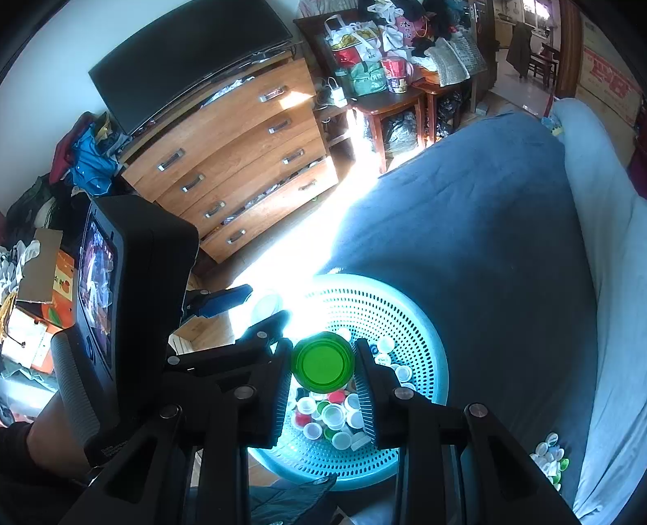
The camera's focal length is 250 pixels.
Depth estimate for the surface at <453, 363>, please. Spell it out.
three hundred ninety-nine millimetres

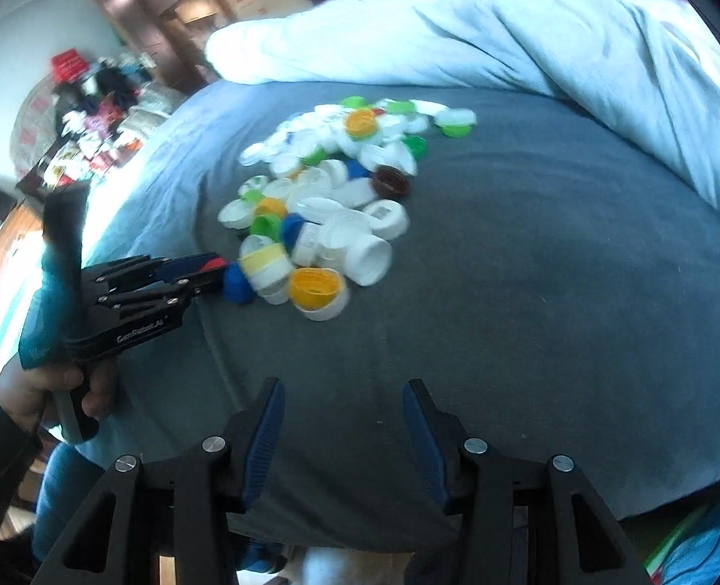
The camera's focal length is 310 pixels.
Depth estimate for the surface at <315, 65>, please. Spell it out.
four hundred seventy millimetres

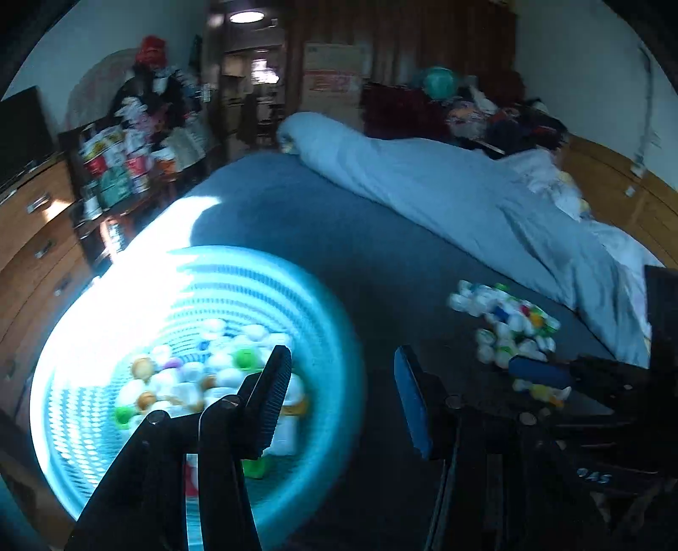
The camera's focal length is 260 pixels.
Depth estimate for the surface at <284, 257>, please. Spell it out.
four hundred eighty-four millimetres

